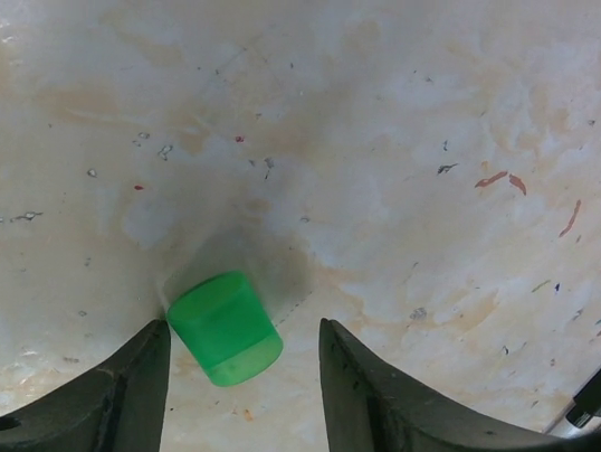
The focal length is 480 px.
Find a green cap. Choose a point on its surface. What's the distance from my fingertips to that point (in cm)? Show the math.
Where the fingertips would meet: pixel (243, 331), depth ≈ 14.9 cm
Green cap: pixel (217, 318), depth ≈ 14.4 cm
Ahead = object depth - fingertip depth = 14.4 - 14.9 = -0.5 cm
Right of the fingertips ≈ -0.8 cm
Down from the fingertips ≈ -0.5 cm
Total distance = √(ahead² + right² + down²) = √((-0.5)² + (-0.8)² + (-0.5)²) = 1.1 cm
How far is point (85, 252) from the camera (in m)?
0.131
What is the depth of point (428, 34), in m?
0.125
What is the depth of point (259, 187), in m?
0.135
